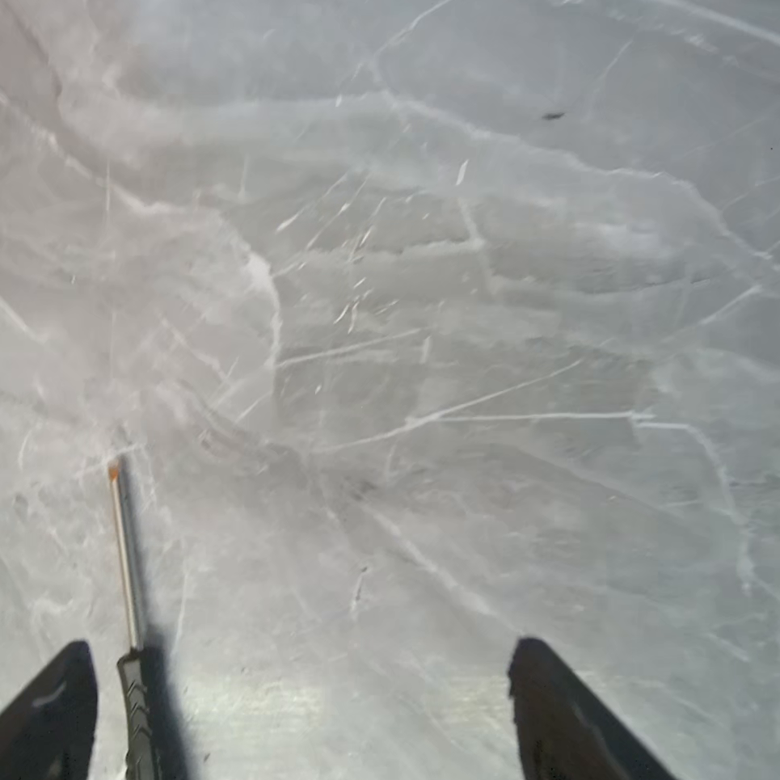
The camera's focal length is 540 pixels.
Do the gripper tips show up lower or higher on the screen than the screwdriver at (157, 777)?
Higher.
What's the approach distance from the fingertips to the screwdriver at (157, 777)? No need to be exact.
~5 centimetres.
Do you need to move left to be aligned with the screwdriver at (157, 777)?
Yes.
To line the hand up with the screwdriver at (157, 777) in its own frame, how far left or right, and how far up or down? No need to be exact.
6 centimetres to the left, 12 centimetres down.
